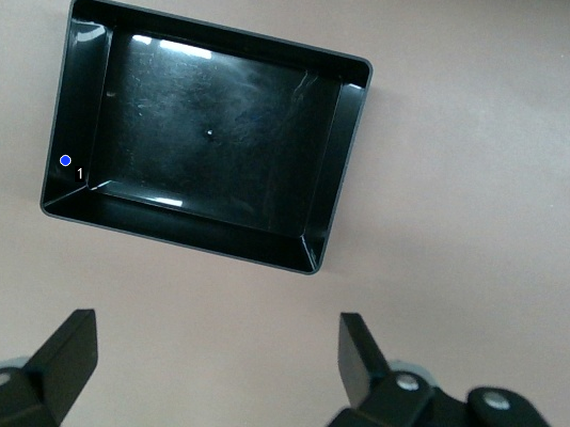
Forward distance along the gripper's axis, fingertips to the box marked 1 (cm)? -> 33.3 centimetres
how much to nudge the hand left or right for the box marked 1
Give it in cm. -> 20.4 centimetres left
